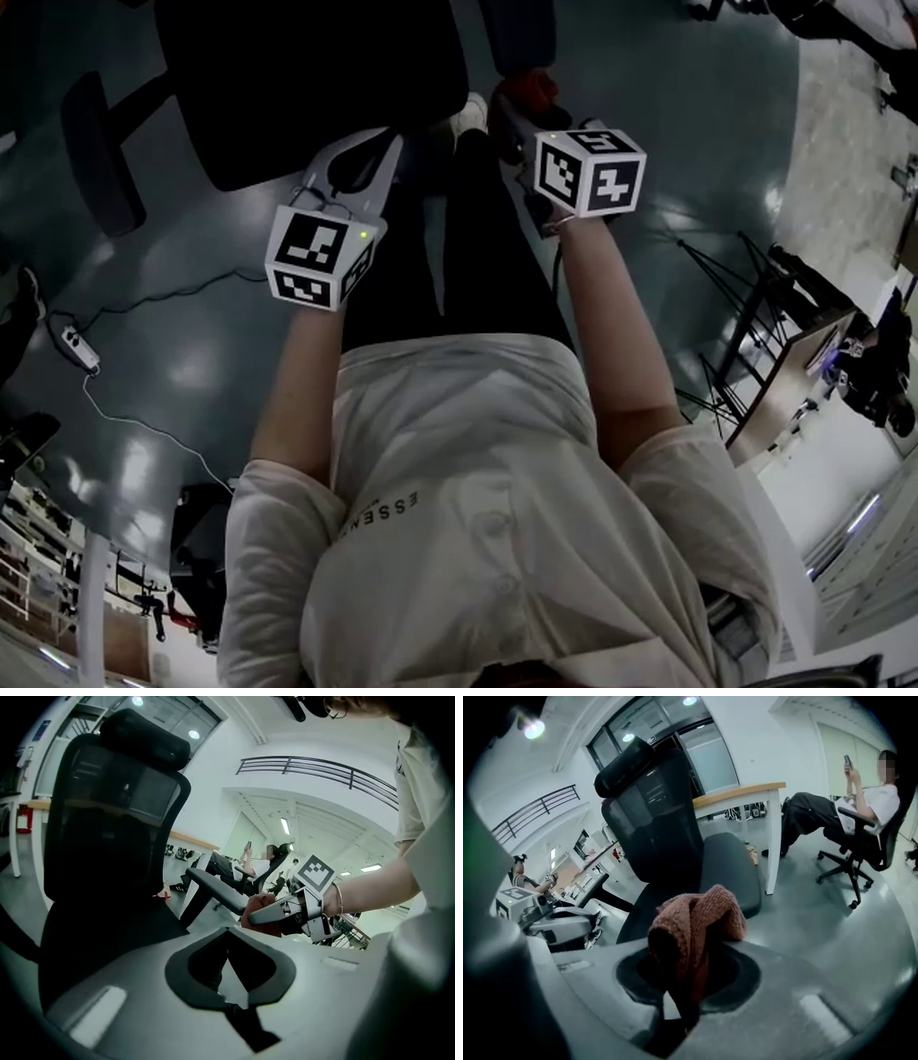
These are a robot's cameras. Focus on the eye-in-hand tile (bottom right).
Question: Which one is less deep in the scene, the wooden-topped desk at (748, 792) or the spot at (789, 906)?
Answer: The wooden-topped desk at (748, 792)

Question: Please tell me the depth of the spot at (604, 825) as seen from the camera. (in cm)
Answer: Roughly 250.8 centimetres

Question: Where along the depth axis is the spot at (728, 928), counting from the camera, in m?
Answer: Roughly 0.085 metres

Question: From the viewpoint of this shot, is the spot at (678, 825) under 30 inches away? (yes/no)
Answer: Yes

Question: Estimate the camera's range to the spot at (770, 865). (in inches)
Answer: Roughly 22.5 inches

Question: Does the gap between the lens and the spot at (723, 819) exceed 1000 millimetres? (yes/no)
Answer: Yes

